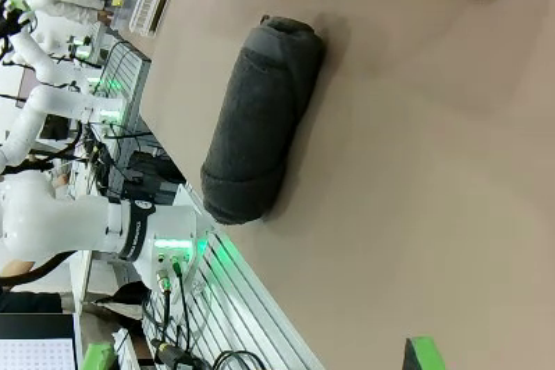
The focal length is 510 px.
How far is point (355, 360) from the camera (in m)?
0.381
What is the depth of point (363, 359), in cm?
37.3
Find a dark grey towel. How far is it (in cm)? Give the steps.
Pixel: (260, 117)
Endpoints: (225, 223), (293, 20)
Apparent span = √((293 - 225)² + (223 - 20)²) = 214 px
Physical span ≈ 21.3 cm
Distance from the camera = focal length · physical span / apparent span = 510 · 21.3 / 214 = 50.8 cm
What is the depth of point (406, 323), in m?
0.342
